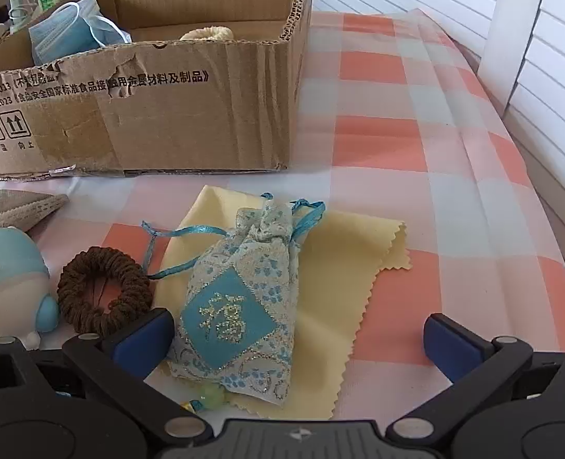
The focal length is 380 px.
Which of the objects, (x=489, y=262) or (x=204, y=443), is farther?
(x=489, y=262)

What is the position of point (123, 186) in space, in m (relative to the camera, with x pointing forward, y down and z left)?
(0.213, -0.025, 0.094)

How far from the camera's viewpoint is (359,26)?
37.3 centimetres

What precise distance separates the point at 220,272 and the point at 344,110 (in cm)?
16.6

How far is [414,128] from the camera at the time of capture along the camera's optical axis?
0.24 metres

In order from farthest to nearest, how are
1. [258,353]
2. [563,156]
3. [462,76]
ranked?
1. [462,76]
2. [563,156]
3. [258,353]

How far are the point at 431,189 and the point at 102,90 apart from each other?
183 millimetres

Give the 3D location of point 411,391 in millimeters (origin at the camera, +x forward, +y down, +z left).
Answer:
(131, 61, -48)

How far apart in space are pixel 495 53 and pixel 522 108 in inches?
2.38

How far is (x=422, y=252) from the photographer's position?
17.4 cm

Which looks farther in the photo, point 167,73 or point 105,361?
point 167,73

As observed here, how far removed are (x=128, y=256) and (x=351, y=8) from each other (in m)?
0.67

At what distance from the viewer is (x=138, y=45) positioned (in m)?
0.15

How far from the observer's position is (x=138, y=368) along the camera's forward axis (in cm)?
10.3

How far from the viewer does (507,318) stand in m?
0.15

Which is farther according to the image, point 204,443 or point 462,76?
point 462,76

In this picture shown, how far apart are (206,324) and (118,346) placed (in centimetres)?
4.1

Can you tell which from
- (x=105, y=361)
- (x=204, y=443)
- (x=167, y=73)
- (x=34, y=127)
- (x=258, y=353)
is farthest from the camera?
(x=34, y=127)

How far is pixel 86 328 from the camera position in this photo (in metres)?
0.14

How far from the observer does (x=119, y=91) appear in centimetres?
17.3

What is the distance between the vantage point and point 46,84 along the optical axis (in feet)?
0.55

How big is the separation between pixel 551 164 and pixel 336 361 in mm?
275

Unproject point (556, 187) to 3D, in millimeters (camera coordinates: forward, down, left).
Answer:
(274, -36, -238)
